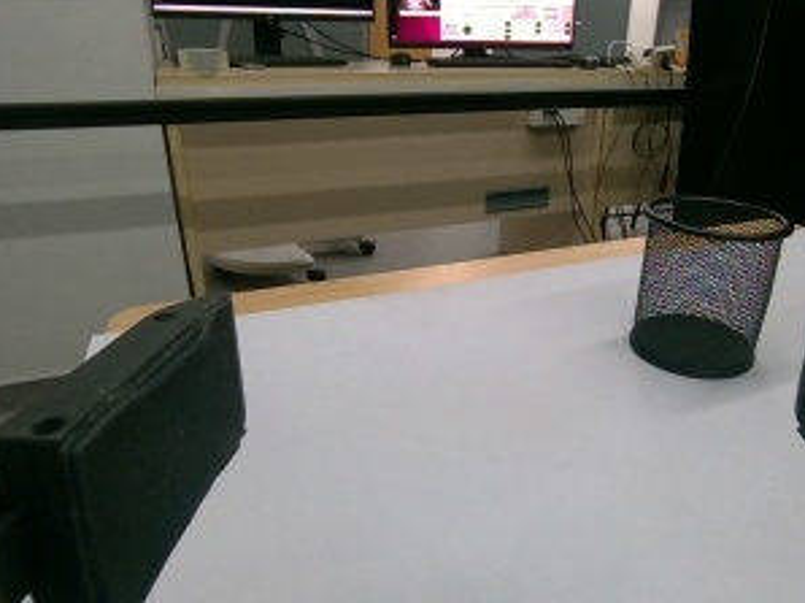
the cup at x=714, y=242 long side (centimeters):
12.4
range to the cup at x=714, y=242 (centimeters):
33.8
